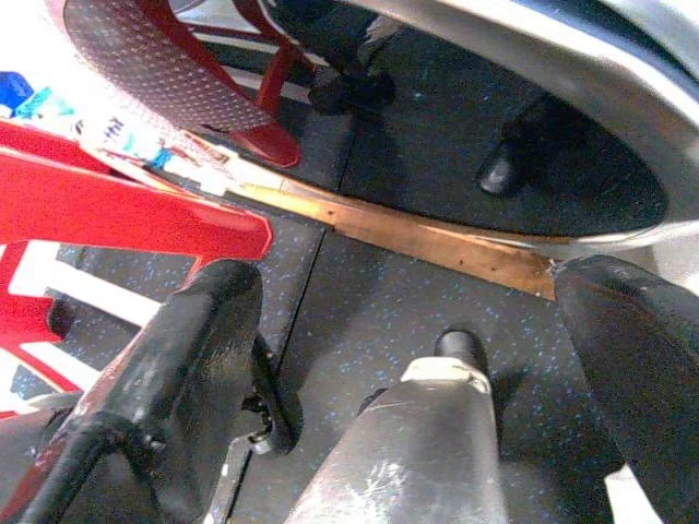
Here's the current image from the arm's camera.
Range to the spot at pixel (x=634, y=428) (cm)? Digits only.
8

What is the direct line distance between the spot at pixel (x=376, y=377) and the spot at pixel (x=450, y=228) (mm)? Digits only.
237

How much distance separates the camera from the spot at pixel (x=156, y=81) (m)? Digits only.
0.33

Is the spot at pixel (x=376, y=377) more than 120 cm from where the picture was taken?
nope

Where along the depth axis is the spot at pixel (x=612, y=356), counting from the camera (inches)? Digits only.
3

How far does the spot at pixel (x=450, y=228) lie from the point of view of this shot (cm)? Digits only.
59

